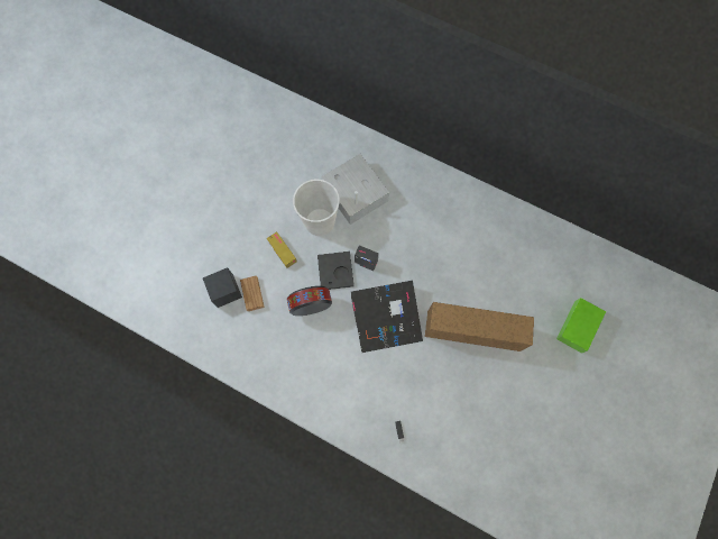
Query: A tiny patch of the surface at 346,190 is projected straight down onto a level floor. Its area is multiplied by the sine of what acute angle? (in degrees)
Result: 90
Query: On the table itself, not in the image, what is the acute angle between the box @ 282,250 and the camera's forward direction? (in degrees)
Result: 37
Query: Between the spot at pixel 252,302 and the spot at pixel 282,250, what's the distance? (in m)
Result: 0.12
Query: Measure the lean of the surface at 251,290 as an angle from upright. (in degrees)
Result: 89
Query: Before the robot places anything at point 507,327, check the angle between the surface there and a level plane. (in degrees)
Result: 0
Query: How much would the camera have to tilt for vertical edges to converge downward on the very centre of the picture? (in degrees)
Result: 17
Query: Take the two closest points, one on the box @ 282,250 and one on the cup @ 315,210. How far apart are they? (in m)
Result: 0.05
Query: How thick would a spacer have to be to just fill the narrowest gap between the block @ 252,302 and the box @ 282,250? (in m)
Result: 0.06
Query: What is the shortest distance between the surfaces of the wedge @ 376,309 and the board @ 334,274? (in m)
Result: 0.02
